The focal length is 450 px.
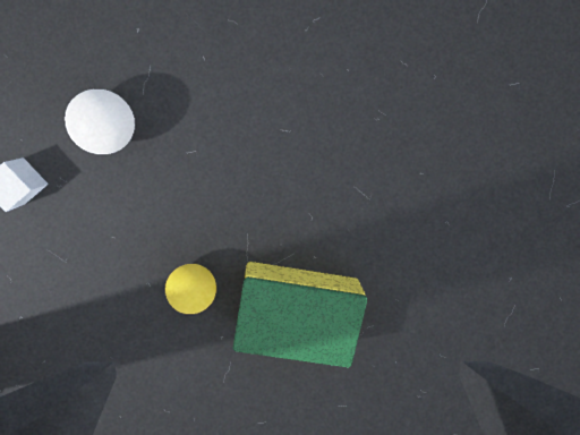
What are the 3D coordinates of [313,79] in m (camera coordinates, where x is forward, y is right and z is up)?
(0.340, 0.018, 0.105)

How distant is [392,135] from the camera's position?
0.352m

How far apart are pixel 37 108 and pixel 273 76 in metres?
0.181

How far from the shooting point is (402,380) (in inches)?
16.09

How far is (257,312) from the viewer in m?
0.343

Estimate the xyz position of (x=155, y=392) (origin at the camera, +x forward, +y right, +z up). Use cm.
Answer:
(40.4, -12.2, -15.9)

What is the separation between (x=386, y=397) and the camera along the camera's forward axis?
1.354 ft

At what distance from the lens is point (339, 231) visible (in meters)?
0.371

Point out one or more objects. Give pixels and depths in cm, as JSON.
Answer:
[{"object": "sponge", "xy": [299, 315], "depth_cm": 34.5}, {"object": "ball", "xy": [190, 289], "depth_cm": 33.9}, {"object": "cube", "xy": [18, 184], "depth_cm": 32.6}]

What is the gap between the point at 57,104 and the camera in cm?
33.8

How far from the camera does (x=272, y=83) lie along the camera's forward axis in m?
0.339

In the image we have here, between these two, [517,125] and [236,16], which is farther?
[517,125]

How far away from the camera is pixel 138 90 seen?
0.337m

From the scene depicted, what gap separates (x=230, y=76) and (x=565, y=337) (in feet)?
1.216

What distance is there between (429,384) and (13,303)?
0.375m

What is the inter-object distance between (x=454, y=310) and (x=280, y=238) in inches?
6.61

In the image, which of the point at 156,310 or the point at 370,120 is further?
the point at 156,310
